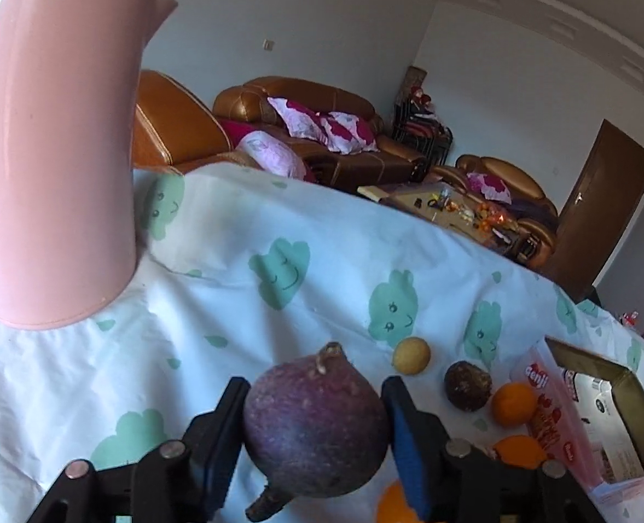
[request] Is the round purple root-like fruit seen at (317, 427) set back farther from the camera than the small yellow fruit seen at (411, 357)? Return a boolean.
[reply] false
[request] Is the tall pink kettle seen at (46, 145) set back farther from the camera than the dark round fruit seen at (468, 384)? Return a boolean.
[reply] false
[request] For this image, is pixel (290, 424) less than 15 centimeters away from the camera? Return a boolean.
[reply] true
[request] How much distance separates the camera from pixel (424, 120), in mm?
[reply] Around 3753 millimeters.
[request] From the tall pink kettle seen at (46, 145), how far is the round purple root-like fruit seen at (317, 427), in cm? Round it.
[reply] It's about 18 centimeters.
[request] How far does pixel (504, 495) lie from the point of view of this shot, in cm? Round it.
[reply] Looks like 6 centimeters.
